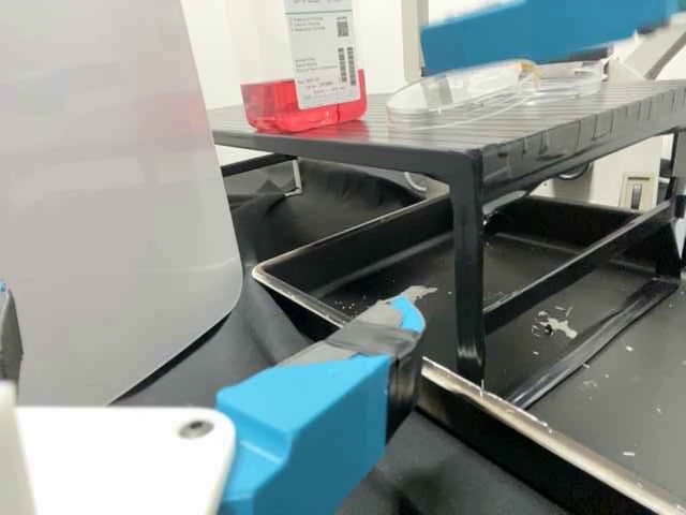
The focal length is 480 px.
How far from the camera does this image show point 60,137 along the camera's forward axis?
0.882 feet

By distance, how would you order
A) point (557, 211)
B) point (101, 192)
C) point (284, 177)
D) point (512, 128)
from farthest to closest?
point (284, 177), point (557, 211), point (101, 192), point (512, 128)

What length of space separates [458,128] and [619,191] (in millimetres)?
344

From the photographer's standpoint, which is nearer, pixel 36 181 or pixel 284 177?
pixel 36 181

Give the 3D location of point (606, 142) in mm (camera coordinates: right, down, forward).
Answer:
(140, -62, 257)

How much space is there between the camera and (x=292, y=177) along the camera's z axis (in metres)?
0.808

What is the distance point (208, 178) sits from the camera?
1.181ft

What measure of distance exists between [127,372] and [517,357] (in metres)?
0.259

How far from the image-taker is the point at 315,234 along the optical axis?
0.578 metres

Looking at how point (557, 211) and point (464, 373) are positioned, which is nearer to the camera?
point (464, 373)

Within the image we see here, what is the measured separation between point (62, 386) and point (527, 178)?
0.926 ft

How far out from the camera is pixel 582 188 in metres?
0.526

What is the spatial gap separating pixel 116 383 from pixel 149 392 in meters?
0.022

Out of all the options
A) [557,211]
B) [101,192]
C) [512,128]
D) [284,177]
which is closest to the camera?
[512,128]

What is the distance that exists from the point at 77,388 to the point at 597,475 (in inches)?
11.05

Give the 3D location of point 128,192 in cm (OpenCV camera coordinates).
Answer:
(-13.4, -4.2, 30.6)

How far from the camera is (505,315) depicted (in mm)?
249

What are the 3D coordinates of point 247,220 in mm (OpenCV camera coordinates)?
(-115, -48, 590)

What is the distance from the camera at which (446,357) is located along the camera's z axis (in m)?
0.326

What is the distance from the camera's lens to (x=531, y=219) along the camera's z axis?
48.2 cm

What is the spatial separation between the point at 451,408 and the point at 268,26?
25.6cm

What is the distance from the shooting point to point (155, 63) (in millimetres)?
312

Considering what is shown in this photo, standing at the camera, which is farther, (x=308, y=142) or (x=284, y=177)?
(x=284, y=177)
